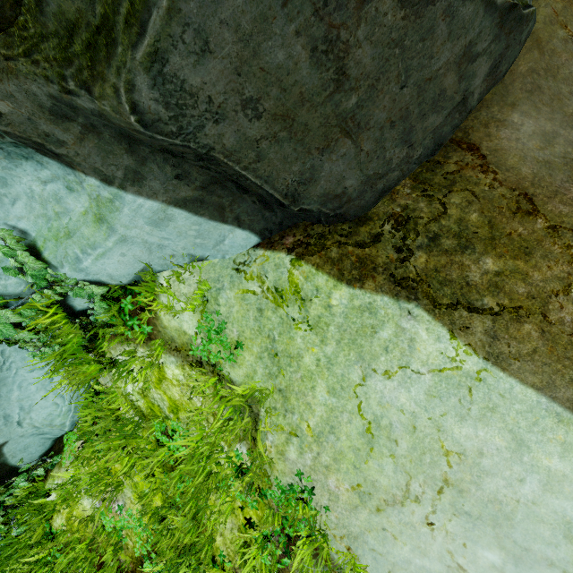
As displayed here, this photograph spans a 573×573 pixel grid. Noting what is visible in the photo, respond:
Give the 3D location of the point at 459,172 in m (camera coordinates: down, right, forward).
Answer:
(-1.10, 1.67, 2.77)

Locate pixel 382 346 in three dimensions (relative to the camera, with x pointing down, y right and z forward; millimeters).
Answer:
(555, 897, 2670)

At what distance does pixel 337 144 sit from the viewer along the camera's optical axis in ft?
6.96

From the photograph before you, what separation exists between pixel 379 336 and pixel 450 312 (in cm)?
66

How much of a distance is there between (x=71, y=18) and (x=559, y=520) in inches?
180

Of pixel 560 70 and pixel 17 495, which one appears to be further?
pixel 17 495

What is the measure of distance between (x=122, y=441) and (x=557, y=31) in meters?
6.71

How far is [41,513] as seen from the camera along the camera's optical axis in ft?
13.7

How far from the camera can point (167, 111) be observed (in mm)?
1664

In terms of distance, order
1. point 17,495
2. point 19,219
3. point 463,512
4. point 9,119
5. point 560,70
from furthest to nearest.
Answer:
point 17,495
point 560,70
point 19,219
point 463,512
point 9,119

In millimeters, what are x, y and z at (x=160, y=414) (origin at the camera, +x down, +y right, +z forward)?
(1674, -1639, 3732)

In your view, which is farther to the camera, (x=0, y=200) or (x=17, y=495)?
(x=17, y=495)

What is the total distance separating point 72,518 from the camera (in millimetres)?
4270

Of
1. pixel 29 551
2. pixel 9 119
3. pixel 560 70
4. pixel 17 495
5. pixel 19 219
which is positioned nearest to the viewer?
pixel 9 119

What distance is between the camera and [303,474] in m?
2.82

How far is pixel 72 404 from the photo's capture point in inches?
179

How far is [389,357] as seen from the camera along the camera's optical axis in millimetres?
2646

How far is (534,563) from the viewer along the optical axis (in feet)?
7.40

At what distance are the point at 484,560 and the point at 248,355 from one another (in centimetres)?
264

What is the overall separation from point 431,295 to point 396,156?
4.15 feet

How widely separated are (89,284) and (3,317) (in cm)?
81

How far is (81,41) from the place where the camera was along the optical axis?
147cm
